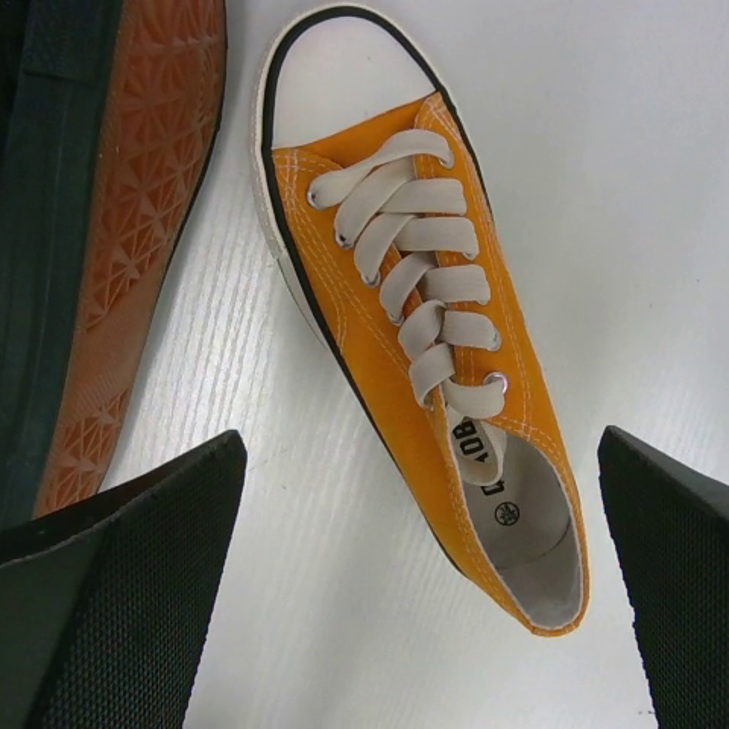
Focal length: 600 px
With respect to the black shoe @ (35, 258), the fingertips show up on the right side of the frame.
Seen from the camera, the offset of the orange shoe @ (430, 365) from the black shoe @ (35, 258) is 112 millimeters to the right, 30 millimeters down and 34 millimeters forward.
